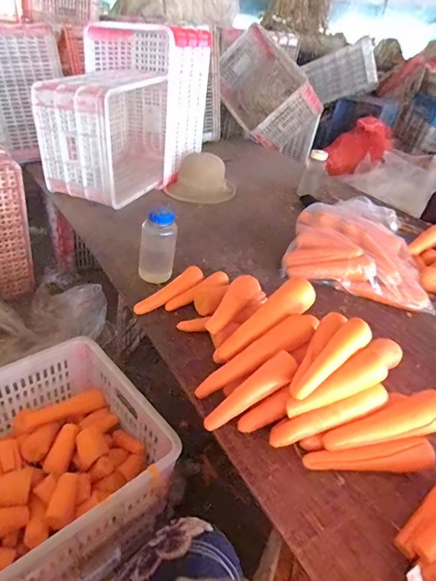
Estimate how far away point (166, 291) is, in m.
0.847
